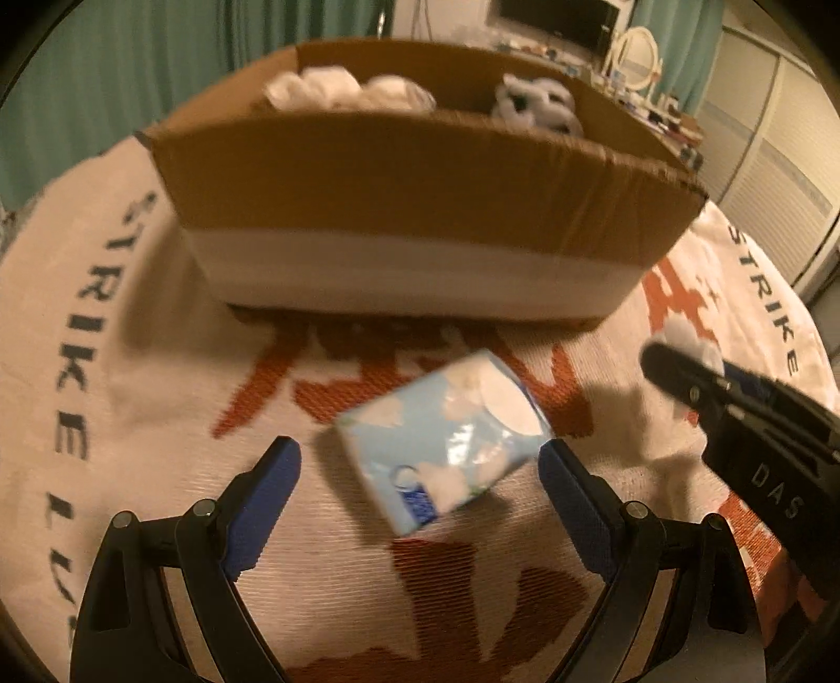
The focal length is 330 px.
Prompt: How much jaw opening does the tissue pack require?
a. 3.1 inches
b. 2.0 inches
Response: b

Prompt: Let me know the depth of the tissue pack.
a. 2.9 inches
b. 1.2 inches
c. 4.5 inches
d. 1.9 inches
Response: c

